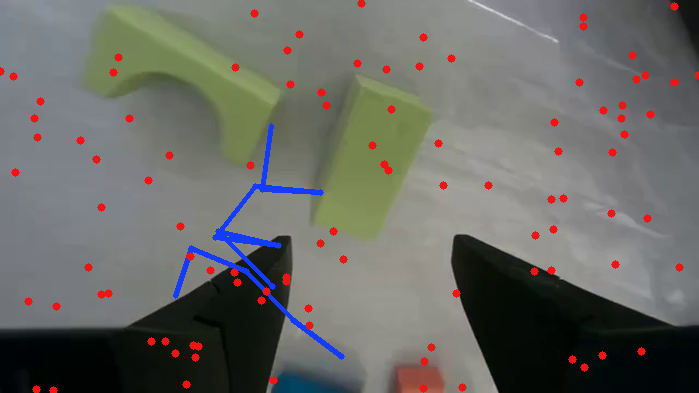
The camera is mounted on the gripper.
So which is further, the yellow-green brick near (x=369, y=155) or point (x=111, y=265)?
Point (x=111, y=265)
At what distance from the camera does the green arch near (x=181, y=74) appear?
122 mm
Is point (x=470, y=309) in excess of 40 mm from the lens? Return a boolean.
True
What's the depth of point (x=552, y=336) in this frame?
65 mm
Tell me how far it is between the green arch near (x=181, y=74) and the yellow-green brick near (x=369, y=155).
73 mm
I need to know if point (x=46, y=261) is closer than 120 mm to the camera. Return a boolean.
False
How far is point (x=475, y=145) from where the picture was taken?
171 mm
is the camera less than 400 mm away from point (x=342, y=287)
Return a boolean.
True
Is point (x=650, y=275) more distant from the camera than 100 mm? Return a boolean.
True
